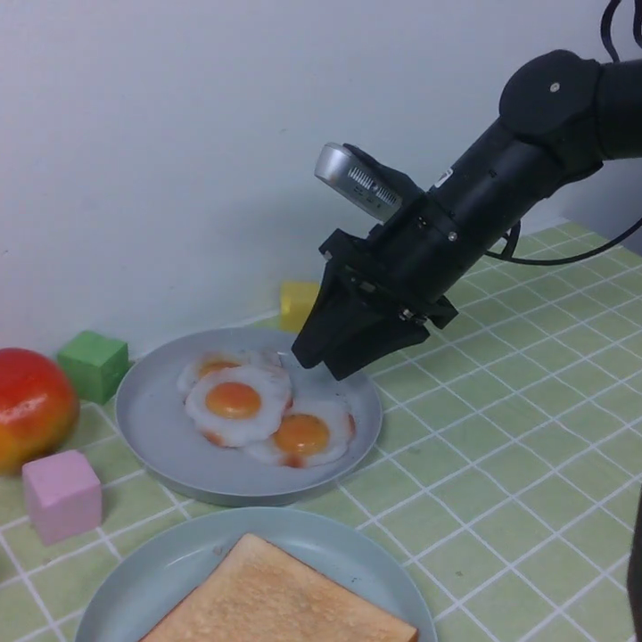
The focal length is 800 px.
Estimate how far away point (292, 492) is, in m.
0.517
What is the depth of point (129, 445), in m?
0.531
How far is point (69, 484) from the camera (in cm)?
47.5
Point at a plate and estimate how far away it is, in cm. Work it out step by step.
Location: (210, 473)
Endpoints: (117, 416), (382, 416)
Span in pixels = 382 - 117 = 265 px
Real span ~ 18.9 cm
Distance from the camera = focal length * real span / span in pixels = 800 * 18.9 / 265 = 57.1 cm
